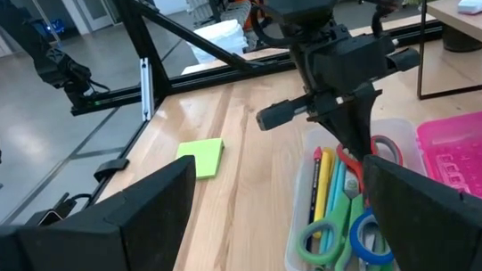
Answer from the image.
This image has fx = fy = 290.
Q1. To slide the pink tray near x=477, y=145 away from the centre of the photo, which side of it should you push on, right or left?
A1. left

Q2. If the goal is to get the pink tray near x=477, y=145 farther from the photo's vertical midline, should I tap its right or left side?
A2. left

Q3. Suppose someone pokes the red-handled scissors near x=353, y=163 so it slides left in the picture; does it go away from the centre or toward the centre of the frame?
A3. toward the centre

